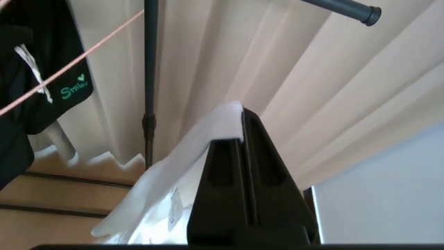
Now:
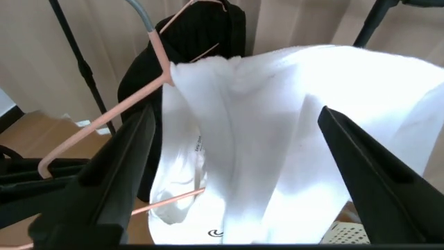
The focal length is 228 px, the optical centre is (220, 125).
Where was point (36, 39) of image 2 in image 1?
out of view
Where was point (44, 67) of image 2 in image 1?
out of view
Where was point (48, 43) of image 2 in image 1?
out of view
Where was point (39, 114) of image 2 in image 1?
out of view
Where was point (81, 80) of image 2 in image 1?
out of view
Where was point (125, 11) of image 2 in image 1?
out of view
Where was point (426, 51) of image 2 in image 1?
[257, 22]
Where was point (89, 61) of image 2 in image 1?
out of view
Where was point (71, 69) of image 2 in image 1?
out of view
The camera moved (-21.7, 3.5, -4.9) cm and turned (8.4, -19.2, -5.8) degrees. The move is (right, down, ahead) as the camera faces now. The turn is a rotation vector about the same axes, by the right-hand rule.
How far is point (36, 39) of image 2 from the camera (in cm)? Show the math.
Same point in image 1: out of view, so can't triangulate
Depth ≈ 100.4 cm
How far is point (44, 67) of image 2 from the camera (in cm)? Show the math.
Same point in image 1: out of view, so can't triangulate
Depth ≈ 114.6 cm
